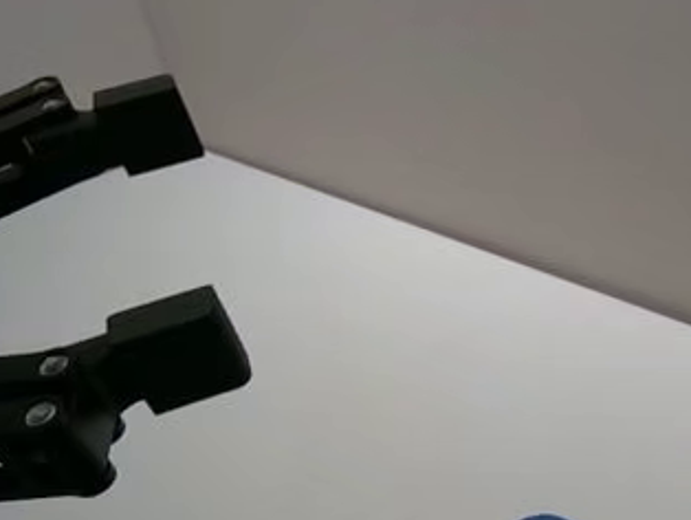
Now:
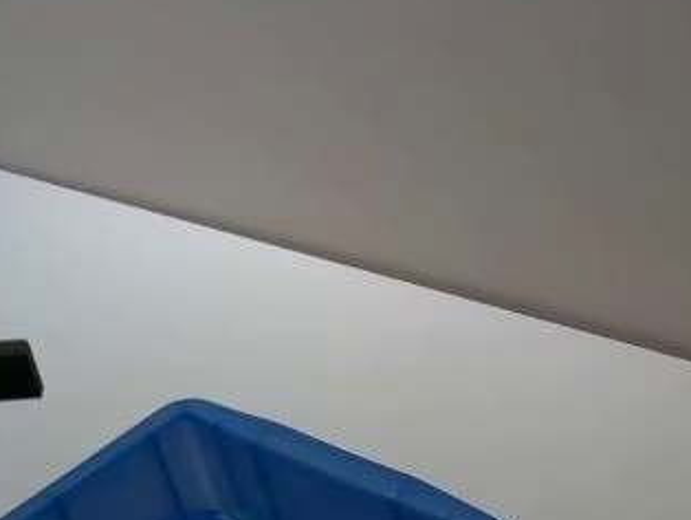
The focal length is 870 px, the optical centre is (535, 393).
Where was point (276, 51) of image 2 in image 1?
[617, 73]
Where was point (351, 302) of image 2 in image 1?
[675, 364]
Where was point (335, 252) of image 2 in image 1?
[651, 298]
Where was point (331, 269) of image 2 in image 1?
[647, 319]
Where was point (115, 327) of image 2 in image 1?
[416, 371]
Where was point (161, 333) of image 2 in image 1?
[465, 384]
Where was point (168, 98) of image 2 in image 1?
[480, 118]
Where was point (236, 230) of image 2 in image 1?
[536, 263]
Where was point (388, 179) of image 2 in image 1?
out of view
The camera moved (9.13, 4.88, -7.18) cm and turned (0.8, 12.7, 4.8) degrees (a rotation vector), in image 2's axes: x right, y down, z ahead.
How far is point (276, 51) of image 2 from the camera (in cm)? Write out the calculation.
Match in image 1: (617, 73)
Lens distortion: small
With the camera's turn undone = (617, 73) rotated by (-0.8, -12.7, -4.8) degrees = (397, 87)
Parallax in x = 397 - 276 = 121 px
Pixels from centre = 397 - 535 = -138 px
Depth = (focal length × move right - pixels from centre × move ahead) / parallax = (870 × 9.13 - (-138) × (-7.18)) / 121 = (7943.1 - 990.84) / 121 = 6952.26 / 121 = 57.5 cm
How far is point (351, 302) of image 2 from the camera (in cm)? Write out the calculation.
Match in image 1: (675, 364)
Lens distortion: small
With the camera's turn undone = (675, 364) rotated by (-0.8, -12.7, -4.8) degrees = (479, 373)
Parallax in x = 479 - 351 = 128 px
Pixels from centre = 479 - 535 = -56 px
Depth = (focal length × move right - pixels from centre × move ahead) / parallax = (870 × 9.13 - (-56) × (-7.18)) / 128 = (7943.1 - 402.08) / 128 = 7541.02 / 128 = 58.9 cm
